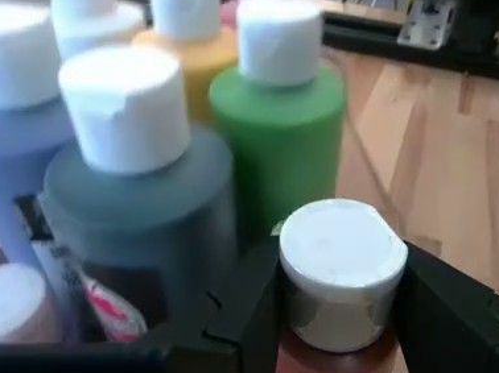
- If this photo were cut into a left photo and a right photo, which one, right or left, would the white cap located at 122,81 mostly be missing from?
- Right.
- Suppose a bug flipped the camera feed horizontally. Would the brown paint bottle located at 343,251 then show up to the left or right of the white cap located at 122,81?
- Left.
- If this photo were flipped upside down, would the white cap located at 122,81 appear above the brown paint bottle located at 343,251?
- No.
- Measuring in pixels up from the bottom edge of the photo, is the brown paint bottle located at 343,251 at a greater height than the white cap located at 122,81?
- No.
